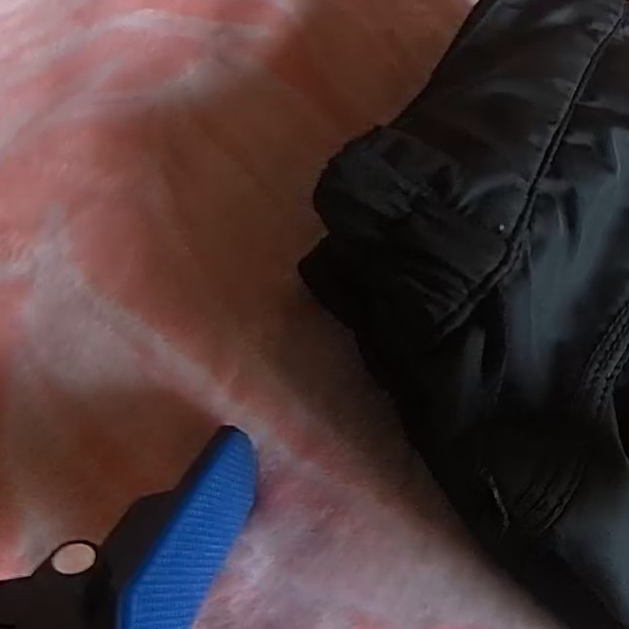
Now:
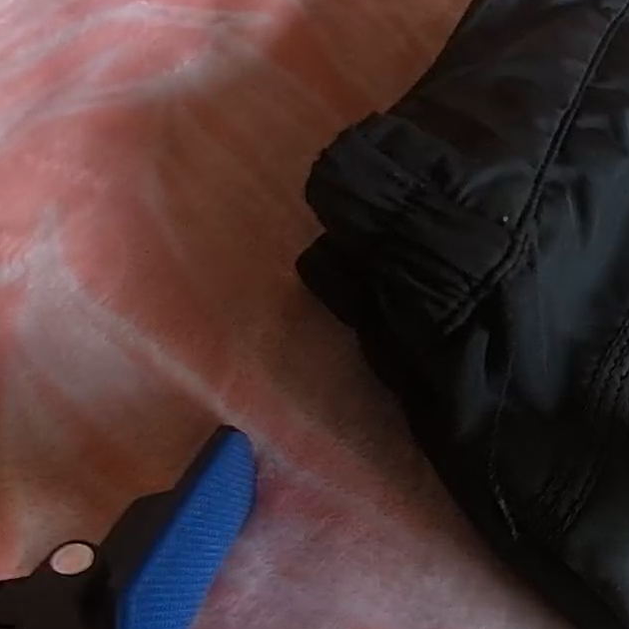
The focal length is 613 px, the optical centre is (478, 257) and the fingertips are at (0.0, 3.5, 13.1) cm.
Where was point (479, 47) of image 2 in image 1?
[471, 64]
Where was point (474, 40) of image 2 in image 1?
[467, 57]
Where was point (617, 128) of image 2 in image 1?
[603, 145]
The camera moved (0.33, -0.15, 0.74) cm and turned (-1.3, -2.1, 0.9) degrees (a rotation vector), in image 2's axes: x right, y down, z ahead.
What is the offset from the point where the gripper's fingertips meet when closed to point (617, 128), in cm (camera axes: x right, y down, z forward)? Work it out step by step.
In image 1: (603, 145)
Lens distortion: small
With the camera's turn undone = (603, 145) rotated by (1.3, 2.1, -0.9) degrees = (625, 127)
Disparity in x = 625 - 617 = 8 px, too small to triangulate
Depth ≈ 13.7 cm
Right of the camera = (x - centre x) × depth / focal length = (617 - 478) × 13.7 / 613 = 3.1 cm
Down from the camera = (y - centre y) × depth / focal length = (128 - 257) × 13.7 / 613 = -2.9 cm
From the fingertips = (right, down, depth) - fingertips = (3.1, -2.9, 13.7) - (0.0, 3.5, 13.1) = (3.1, -6.4, 0.6) cm
Would closing now pinch that exact spot? no
